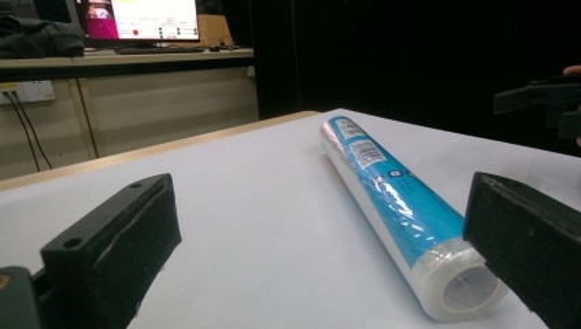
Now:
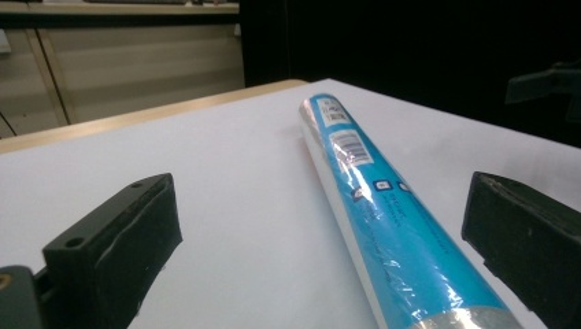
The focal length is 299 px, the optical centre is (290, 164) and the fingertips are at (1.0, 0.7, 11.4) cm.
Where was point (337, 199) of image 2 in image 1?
[360, 189]
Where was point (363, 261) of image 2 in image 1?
[385, 225]
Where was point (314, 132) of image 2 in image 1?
[335, 144]
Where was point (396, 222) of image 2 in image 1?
[408, 195]
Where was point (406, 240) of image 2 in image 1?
[416, 204]
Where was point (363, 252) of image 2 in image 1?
[384, 218]
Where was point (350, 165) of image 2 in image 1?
[368, 163]
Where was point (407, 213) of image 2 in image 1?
[415, 189]
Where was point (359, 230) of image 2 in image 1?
[380, 205]
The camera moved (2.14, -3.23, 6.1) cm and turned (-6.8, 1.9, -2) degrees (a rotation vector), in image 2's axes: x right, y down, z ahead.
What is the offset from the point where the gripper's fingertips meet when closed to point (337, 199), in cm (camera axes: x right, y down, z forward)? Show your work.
Same point in image 1: (360, 189)
Lens distortion: small
Without the rotation = (360, 189) rotated by (6.8, -1.9, 2) degrees = (349, 156)
Parallax in y = 156 − 199 = -43 px
Pixels from centre = 156 − 164 = -8 px
Depth = (focal length × move down − pixels from centre × move ahead) / parallax = (299 × (-3.23) − (-8) × 6.1) / (-43) = (-965.77 − (-48.8)) / (-43) = -916.97 / (-43) = 21.3 cm
Right of the camera = (x − centre x) × depth / focal length = (337 − 290) × 21.3 / 299 = 3.3 cm
Down from the camera = (y − centre y) × depth / focal length = (199 − 164) × 21.3 / 299 = 2.5 cm
Offset = (right, down, depth) − fingertips = (3.3, 2.5, 21.3) − (1.0, 0.7, 11.4) = (2.3, 1.8, 9.9) cm
Would closing now pinch that exact spot? no
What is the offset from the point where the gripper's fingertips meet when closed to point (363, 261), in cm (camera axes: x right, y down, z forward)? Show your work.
Same point in image 1: (385, 225)
Lens distortion: small
Without the rotation = (385, 225) rotated by (6.8, -1.9, 2) degrees = (371, 191)
Parallax in y = 191 − 261 = -70 px
Pixels from centre = 191 − 164 = 27 px
Depth = (focal length × move down − pixels from centre × move ahead) / parallax = (299 × (-3.23) − 27 × 6.1) / (-70) = (-965.77 − 164.7) / (-70) = -1130.47 / (-70) = 16.1 cm
Right of the camera = (x − centre x) × depth / focal length = (363 − 290) × 16.1 / 299 = 3.9 cm
Down from the camera = (y − centre y) × depth / focal length = (261 − 164) × 16.1 / 299 = 5.2 cm
Offset = (right, down, depth) − fingertips = (3.9, 5.2, 16.1) − (1.0, 0.7, 11.4) = (2.9, 4.5, 4.7) cm
Would closing now pinch that exact spot? no
